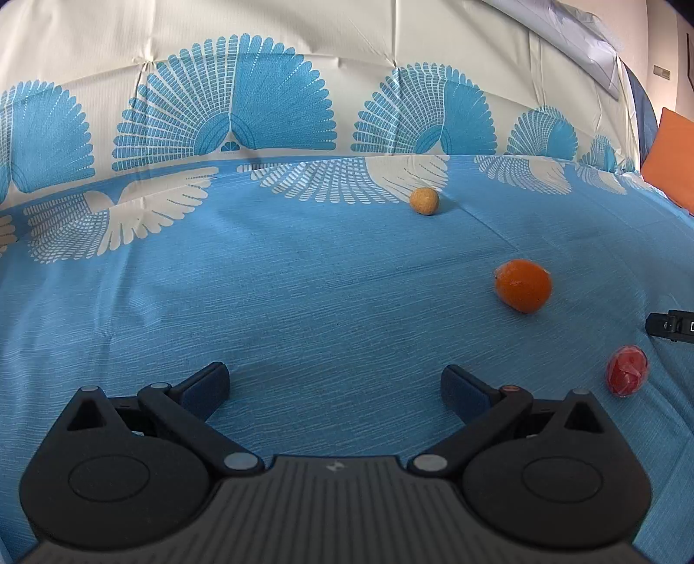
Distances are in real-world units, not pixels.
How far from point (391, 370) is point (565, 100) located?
28.78 inches

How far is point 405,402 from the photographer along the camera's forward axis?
141 millimetres

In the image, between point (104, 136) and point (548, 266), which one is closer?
point (548, 266)

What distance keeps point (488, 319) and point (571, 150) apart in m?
0.647

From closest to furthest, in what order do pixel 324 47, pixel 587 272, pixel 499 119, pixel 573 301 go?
pixel 573 301
pixel 587 272
pixel 324 47
pixel 499 119

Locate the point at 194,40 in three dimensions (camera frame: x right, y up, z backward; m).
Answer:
(-0.166, 0.288, -0.262)

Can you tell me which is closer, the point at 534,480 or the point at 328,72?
the point at 534,480

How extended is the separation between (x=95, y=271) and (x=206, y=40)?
283 mm

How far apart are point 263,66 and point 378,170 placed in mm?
191

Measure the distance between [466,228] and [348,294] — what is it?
146 millimetres

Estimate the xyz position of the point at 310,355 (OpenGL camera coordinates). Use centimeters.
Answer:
(-1.4, -3.3, -16.1)

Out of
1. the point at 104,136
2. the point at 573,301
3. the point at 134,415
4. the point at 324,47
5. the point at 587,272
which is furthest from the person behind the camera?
the point at 324,47

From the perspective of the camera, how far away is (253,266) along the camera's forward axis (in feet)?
0.716

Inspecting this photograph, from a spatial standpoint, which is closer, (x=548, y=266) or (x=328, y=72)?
(x=548, y=266)

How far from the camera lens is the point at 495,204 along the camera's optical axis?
32.4 centimetres

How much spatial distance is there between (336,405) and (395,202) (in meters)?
0.224

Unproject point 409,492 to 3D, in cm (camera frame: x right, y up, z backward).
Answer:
(1.4, -3.8, -5.1)

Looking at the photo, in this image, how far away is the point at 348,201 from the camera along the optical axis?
0.303m

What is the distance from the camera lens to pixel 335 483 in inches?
2.13

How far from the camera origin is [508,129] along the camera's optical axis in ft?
1.530

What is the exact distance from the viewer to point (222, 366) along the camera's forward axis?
5.29 inches

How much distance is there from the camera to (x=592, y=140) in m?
0.551

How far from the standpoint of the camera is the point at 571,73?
1.501ft
